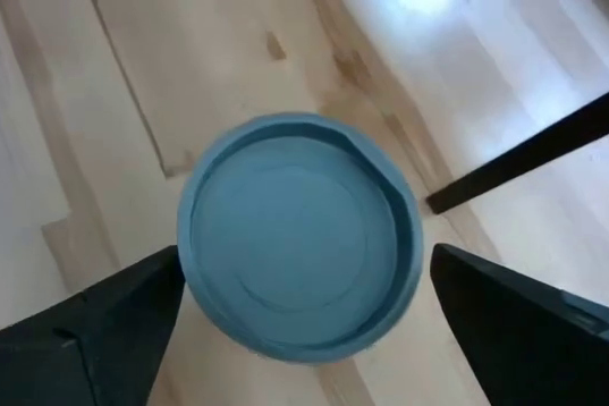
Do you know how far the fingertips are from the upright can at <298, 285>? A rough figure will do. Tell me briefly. That's about 17 mm.
